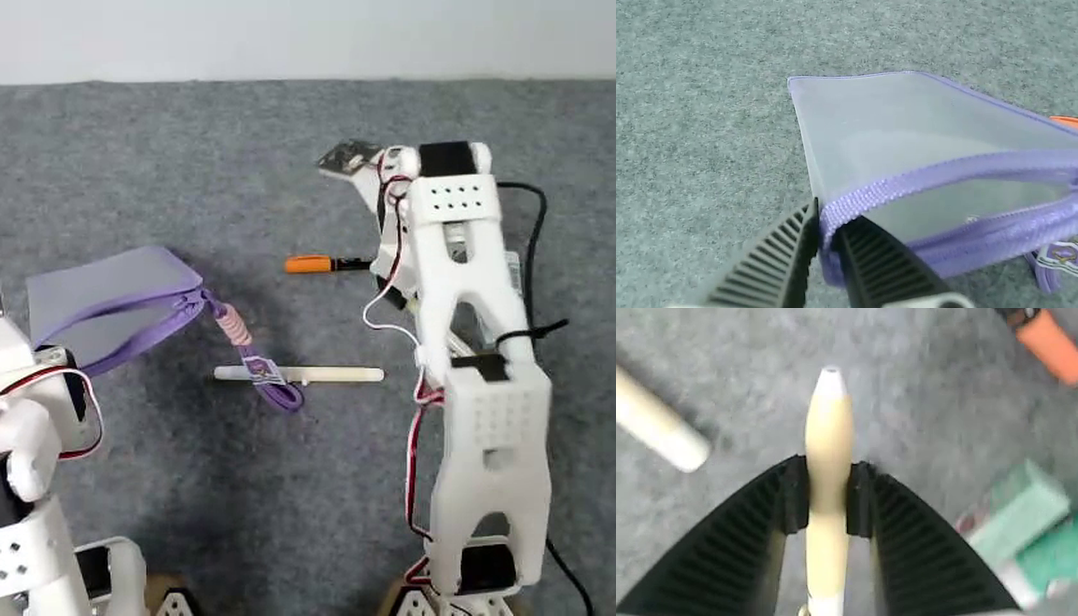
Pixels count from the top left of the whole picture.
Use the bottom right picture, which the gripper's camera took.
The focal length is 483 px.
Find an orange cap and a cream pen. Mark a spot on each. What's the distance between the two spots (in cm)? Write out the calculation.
Orange cap: pixel (1054, 348), depth ≈ 14.6 cm
Cream pen: pixel (828, 438), depth ≈ 11.7 cm
Difference across the image ≈ 7.0 cm
Depth difference = 14.6 - 11.7 = 2.9 cm
Straight-line distance = √(difference across the image² + depth difference²) = √(7.0² + 2.9²) = 7.6 cm
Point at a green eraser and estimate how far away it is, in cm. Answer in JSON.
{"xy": [1013, 514], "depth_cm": 16.8}
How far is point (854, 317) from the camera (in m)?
0.152
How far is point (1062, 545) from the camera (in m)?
0.174
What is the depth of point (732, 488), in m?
0.181
